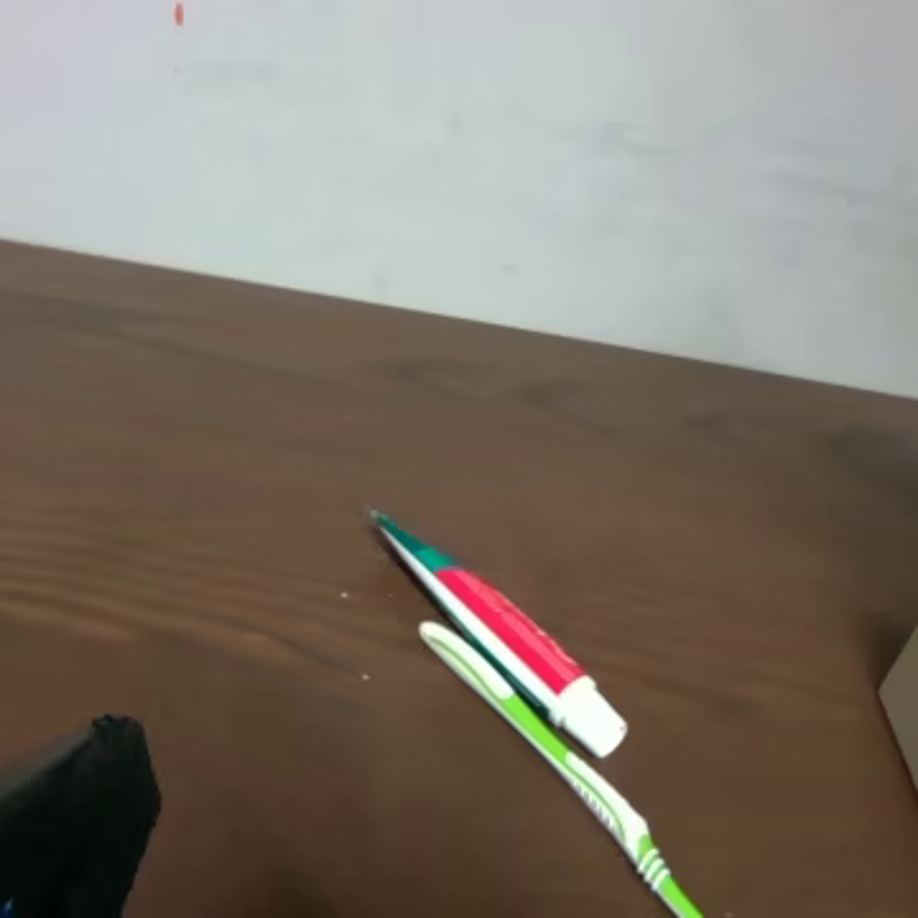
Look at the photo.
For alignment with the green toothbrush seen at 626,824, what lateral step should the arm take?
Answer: right by 3cm
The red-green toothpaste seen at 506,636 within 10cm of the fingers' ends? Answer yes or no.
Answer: no
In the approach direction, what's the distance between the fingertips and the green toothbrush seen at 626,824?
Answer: 12cm
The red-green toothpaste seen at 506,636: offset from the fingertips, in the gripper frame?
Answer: left by 1cm, then down by 13cm, then forward by 19cm
